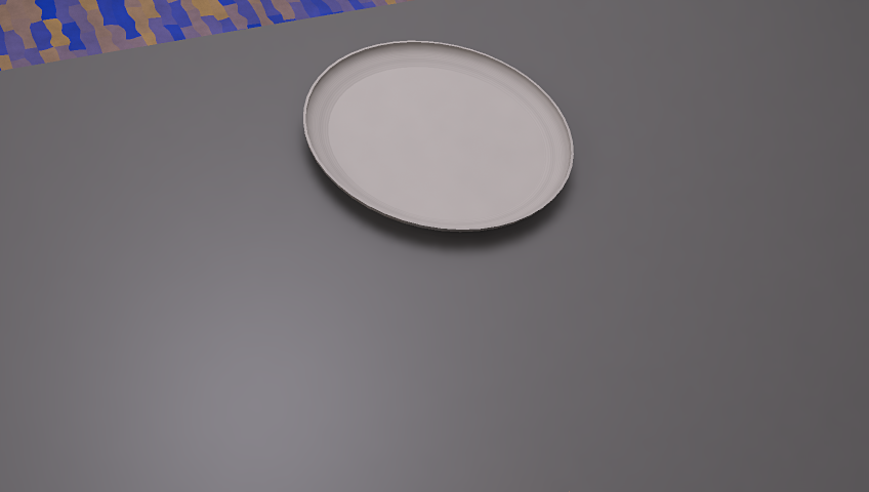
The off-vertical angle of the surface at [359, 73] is 69 deg.
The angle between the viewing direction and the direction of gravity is 41 deg.
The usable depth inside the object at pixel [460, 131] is 10 mm.
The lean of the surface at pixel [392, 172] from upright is 90 deg.
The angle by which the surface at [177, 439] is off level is 0 deg.
